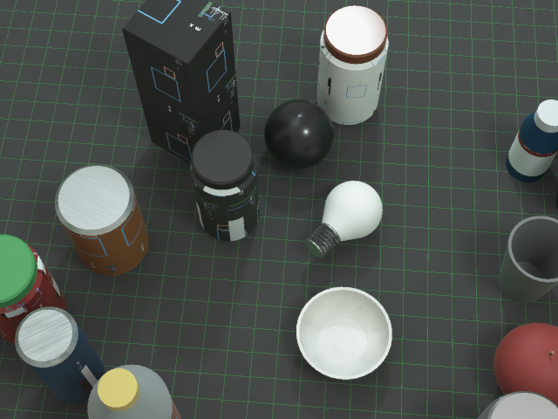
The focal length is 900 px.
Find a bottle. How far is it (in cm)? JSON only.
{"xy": [534, 144], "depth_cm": 89.5}
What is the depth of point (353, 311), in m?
0.889
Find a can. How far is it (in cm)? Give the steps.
Location: (58, 353)
Edge pixels: (37, 376), (83, 333)
Apparent span = sqrt((83 - 37)**2 + (376 - 333)**2) = 63 px
True span ~ 5.2 cm
Distance = focal length * true span / apparent span = 900 * 5.2 / 63 = 74.3 cm
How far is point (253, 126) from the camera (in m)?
0.992
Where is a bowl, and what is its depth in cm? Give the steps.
Location: (343, 333)
Edge pixels: (296, 333), (391, 333)
Apparent span = 391 - 296 = 95 px
True span ~ 9.1 cm
Distance = focal length * true span / apparent span = 900 * 9.1 / 95 = 86.2 cm
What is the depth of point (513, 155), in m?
0.942
